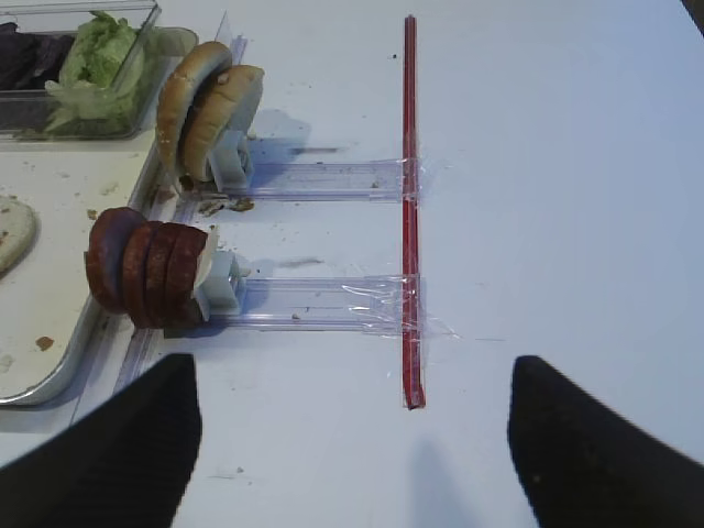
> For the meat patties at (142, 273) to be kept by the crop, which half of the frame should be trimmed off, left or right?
right
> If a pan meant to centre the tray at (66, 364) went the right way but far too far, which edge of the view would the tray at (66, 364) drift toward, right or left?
right
